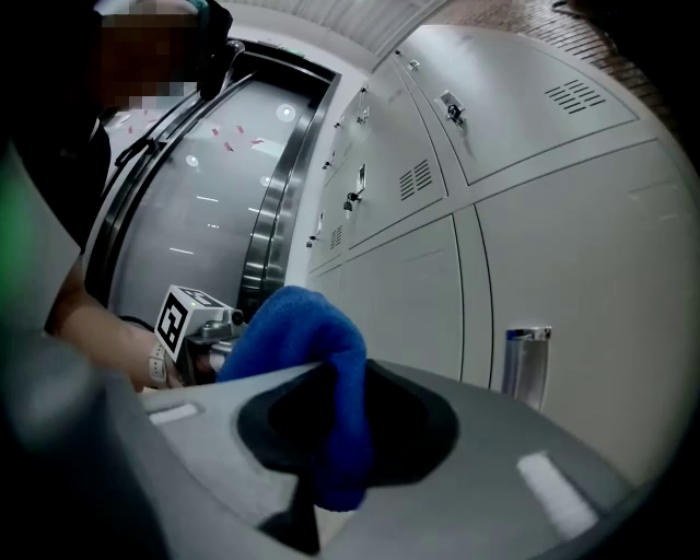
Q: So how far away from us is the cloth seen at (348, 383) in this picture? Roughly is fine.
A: 9 cm
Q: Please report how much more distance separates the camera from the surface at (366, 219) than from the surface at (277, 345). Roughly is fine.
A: 28 cm
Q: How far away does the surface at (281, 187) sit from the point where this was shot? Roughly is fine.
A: 78 cm
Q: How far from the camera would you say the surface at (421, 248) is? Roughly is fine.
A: 23 cm
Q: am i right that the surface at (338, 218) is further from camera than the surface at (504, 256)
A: Yes
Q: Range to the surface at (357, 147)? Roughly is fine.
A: 52 cm
